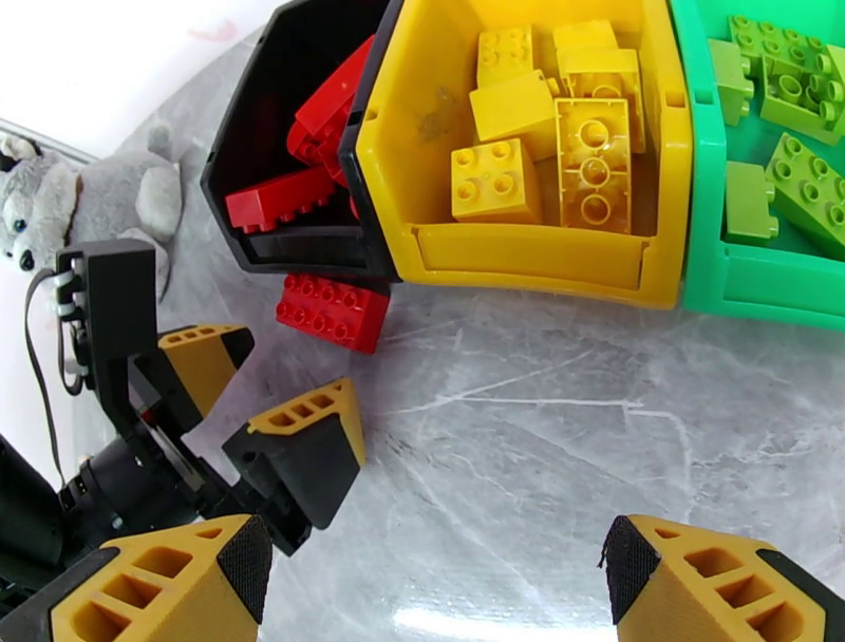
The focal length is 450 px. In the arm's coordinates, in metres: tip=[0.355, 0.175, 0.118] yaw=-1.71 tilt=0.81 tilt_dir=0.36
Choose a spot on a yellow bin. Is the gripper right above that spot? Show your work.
Yellow bin: at (528, 264)
Spot straight below the gripper: (550, 480)
Gap right in the picture ≈ 0.003 m
Gap up in the picture ≈ 0.086 m
Picture right, in the arm's axes = (cos(yaw), sin(yaw)) = (cos(-1.71), sin(-1.71)) = (-0.139, -0.990)
Picture up, in the arm's axes = (-sin(yaw), cos(yaw)) = (0.990, -0.139)
Move = gap right × picture right + gap up × picture up = 0.003 × (-0.139, -0.990) + 0.086 × (0.990, -0.139) = (0.085, -0.015) m
Goal = tip + move = (0.355, 0.175) + (0.085, -0.015) = (0.440, 0.160) m
Length of the move = √(0.085² + (-0.015)²) = 0.086 m
Lined up (within 0.02 m)? 0.086 ≥ 0.02, so no
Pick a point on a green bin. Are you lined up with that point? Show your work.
Green bin: at (761, 285)
Spot straight below the gripper: (550, 480)
Gap right in the picture ≈ 0.092 m
Gap up in the picture ≈ 0.066 m
Picture right, in the arm's axes = (cos(yaw), sin(yaw)) = (cos(-1.71), sin(-1.71)) = (-0.139, -0.990)
Picture up, in the arm's axes = (-sin(yaw), cos(yaw)) = (0.990, -0.139)
Move = gap right × picture right + gap up × picture up = 0.092 × (-0.139, -0.990) + 0.066 × (0.990, -0.139) = (0.053, -0.100) m
Goal = tip + move = (0.355, 0.175) + (0.053, -0.100) = (0.408, 0.075) m
Length of the move = √(0.053² + (-0.100)²) = 0.113 m
Lined up (within 0.02 m)? 0.113 ≥ 0.02, so no
